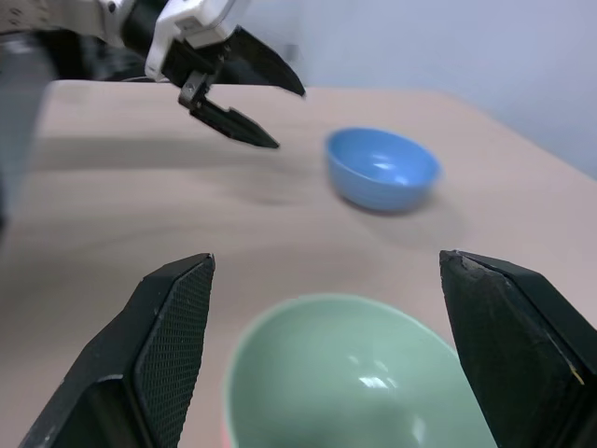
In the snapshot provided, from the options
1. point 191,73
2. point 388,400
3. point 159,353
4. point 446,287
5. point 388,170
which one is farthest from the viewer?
point 388,170

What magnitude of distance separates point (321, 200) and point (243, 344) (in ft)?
0.796

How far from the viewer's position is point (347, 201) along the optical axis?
1.325 feet

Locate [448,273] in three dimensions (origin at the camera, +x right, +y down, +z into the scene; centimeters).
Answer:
(4.1, 1.3, 9.7)

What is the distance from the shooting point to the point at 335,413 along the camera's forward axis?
217 millimetres

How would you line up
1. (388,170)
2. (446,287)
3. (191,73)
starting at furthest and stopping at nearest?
(388,170) → (191,73) → (446,287)

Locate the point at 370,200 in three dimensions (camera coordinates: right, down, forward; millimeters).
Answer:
(76, -23, 362)

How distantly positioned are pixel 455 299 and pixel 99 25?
1.083 ft

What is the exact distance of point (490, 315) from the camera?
0.076m

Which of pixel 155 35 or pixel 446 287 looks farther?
pixel 155 35

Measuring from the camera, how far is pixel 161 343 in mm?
65

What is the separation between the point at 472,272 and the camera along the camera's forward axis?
8.4 cm

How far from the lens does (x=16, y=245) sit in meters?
0.296

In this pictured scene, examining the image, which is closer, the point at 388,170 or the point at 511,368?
the point at 511,368

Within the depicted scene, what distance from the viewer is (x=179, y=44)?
278 millimetres

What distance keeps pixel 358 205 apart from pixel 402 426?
0.232 meters

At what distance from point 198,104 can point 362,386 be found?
0.836 feet

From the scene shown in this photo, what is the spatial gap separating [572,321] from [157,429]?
0.074m

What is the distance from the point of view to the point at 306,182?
418mm

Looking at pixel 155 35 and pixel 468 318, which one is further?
pixel 155 35

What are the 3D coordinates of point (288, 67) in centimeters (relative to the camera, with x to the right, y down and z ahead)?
(-0.4, -13.7, 32.2)

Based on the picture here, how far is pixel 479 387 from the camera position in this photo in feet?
0.262

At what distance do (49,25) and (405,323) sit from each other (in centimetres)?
34.5
